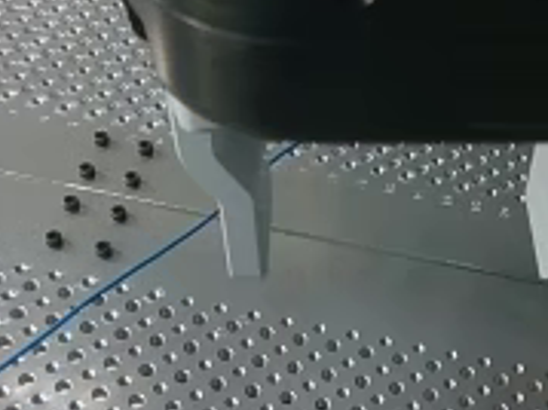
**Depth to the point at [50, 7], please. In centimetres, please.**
approx. 72.4 centimetres

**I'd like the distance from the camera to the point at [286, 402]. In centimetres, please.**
approx. 51.9 centimetres

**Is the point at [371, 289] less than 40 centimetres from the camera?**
no

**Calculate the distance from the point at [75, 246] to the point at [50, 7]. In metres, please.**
approx. 0.236 metres

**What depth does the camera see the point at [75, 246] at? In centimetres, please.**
approx. 57.3 centimetres

